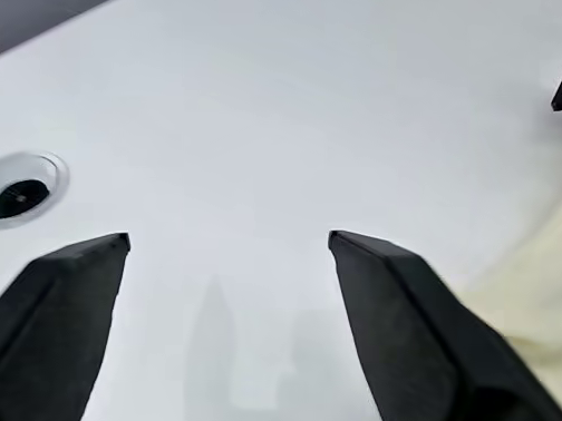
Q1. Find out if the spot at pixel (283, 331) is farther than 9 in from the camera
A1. No

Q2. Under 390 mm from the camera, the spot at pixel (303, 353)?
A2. Yes

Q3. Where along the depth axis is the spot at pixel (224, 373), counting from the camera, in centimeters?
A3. The camera is 15.7 cm from the spot at pixel (224, 373).

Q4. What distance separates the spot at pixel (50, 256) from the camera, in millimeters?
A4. Looks like 68 mm.

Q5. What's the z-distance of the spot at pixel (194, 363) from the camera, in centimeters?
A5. It's about 16.0 cm away.

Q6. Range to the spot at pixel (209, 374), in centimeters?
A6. Approximately 15.7 cm.

